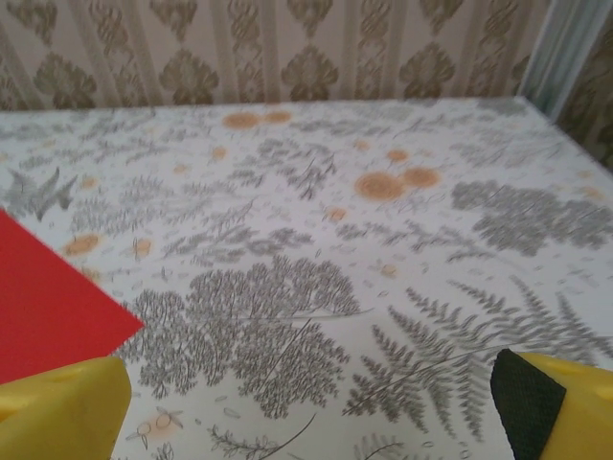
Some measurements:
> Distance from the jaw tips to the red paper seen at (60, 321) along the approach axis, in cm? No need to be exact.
about 11 cm
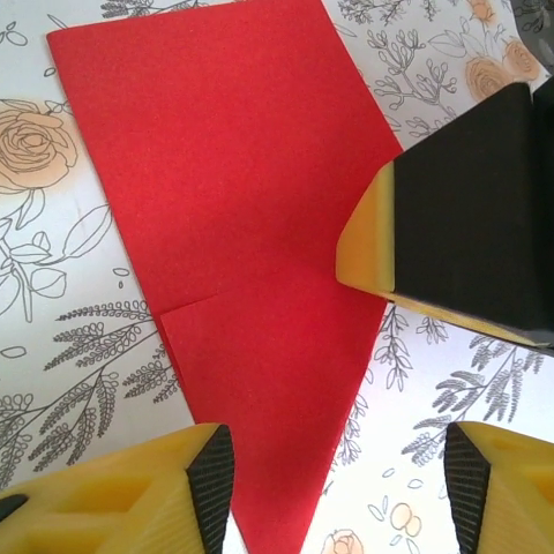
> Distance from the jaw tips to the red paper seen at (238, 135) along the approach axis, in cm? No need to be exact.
about 10 cm
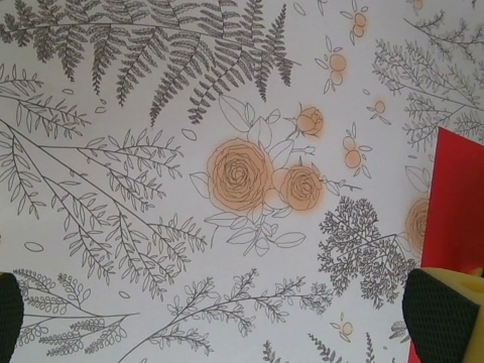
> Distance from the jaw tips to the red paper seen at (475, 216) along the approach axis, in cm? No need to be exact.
about 16 cm
